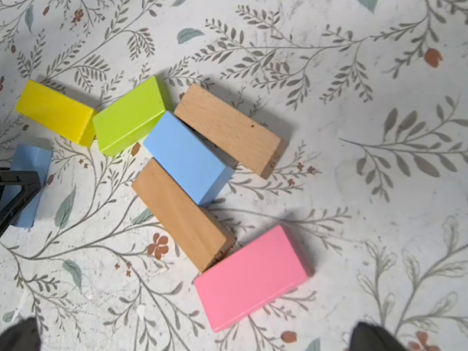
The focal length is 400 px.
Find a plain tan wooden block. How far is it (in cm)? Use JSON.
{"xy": [253, 146], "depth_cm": 23.9}
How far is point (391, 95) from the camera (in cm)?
22.2
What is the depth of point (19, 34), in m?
0.404
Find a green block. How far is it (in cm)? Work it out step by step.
Pixel: (123, 123)
Edges: (98, 141), (167, 93)
Size in pixels = sqrt((167 - 98)^2 + (141 - 93)^2) = 84 px
Physical size ≈ 6.3 cm
Distance = focal length * physical size / size in pixels = 400 * 6.3 / 84 = 30.0 cm
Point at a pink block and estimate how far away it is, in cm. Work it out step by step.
Pixel: (261, 271)
Edges: (203, 305), (296, 251)
Size in pixels = sqrt((296 - 203)^2 + (305 - 251)^2) = 108 px
Physical size ≈ 6.0 cm
Distance = focal length * physical size / size in pixels = 400 * 6.0 / 108 = 22.2 cm
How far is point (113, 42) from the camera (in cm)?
33.8
